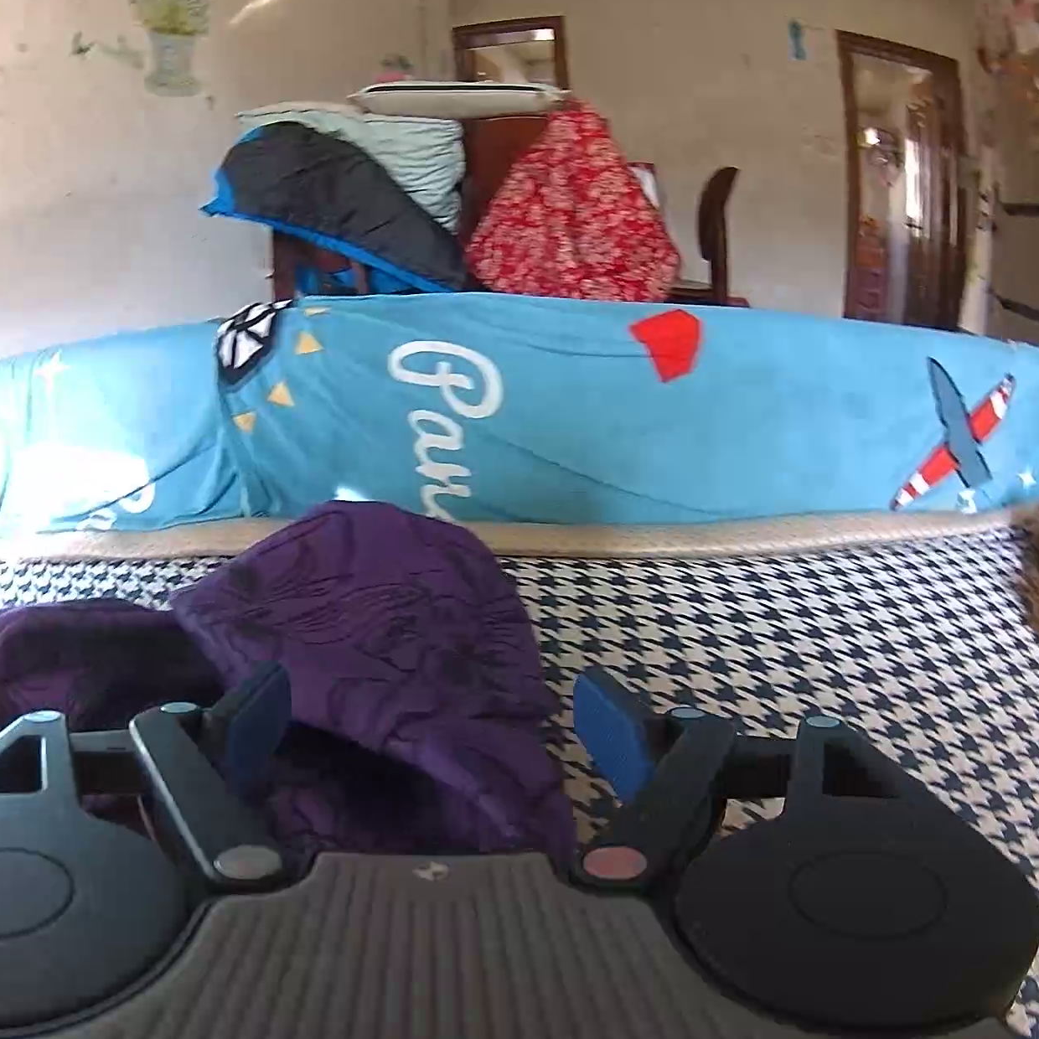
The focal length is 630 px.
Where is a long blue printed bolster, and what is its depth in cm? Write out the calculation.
Pixel: (593, 418)
Opposite edges: (534, 297), (539, 522)
Size in the image = sqrt((539 - 534)^2 + (522 - 297)^2) = 225 px
Physical size ≈ 17.5 cm
Distance = focal length * physical size / size in the image = 630 * 17.5 / 225 = 49.0 cm
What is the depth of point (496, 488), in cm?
47.1
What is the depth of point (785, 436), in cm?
43.9
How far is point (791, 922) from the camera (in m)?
0.042
